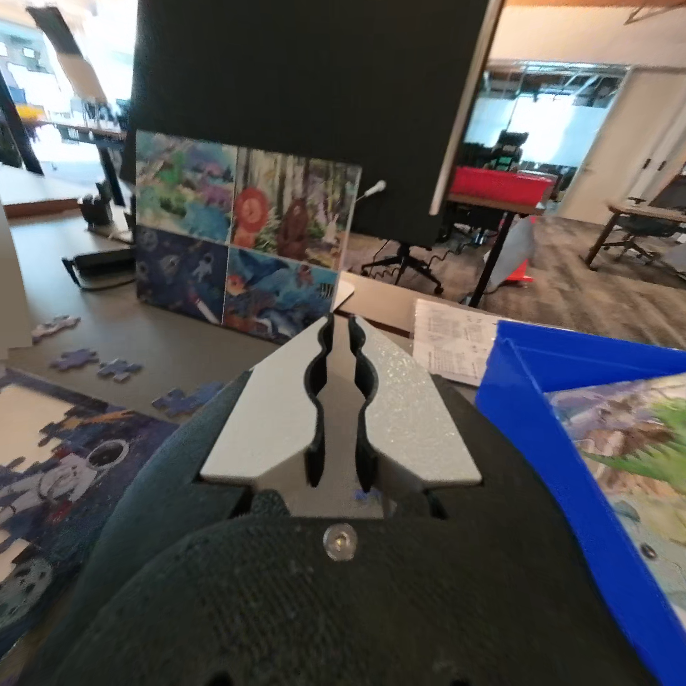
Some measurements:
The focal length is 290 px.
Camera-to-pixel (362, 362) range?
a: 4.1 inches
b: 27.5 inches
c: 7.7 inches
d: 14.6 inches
a
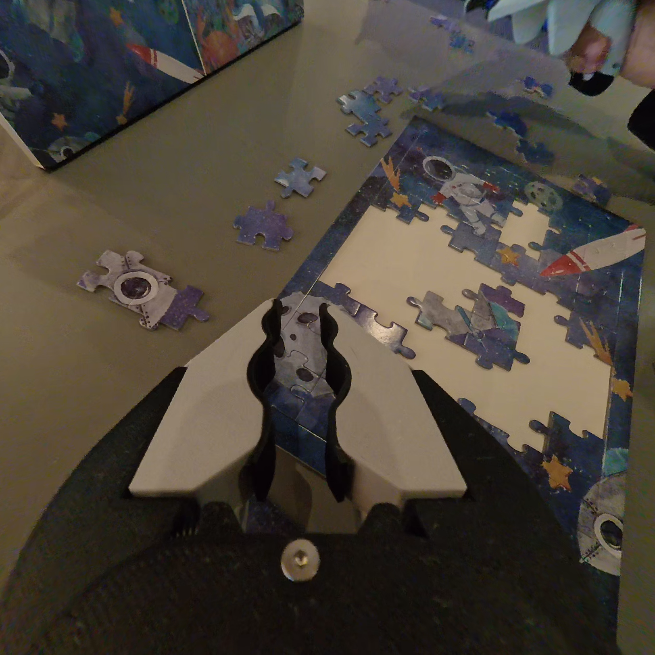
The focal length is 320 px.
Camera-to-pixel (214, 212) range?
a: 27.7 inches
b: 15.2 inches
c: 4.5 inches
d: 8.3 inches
d
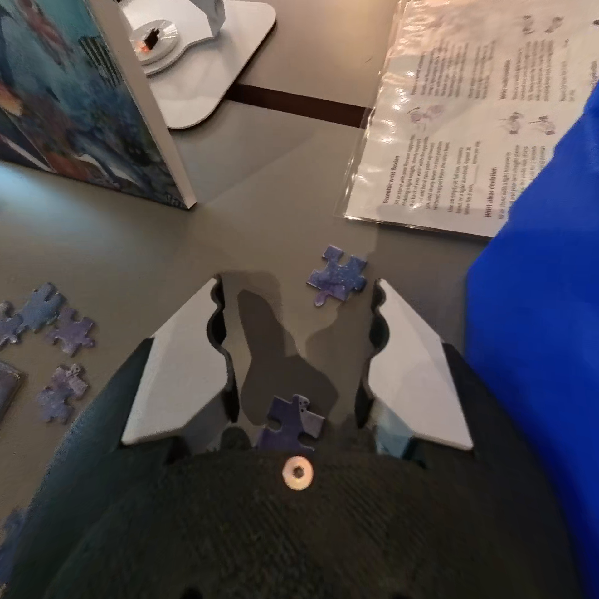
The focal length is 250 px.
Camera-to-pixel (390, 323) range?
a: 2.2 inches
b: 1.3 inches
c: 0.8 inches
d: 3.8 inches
d
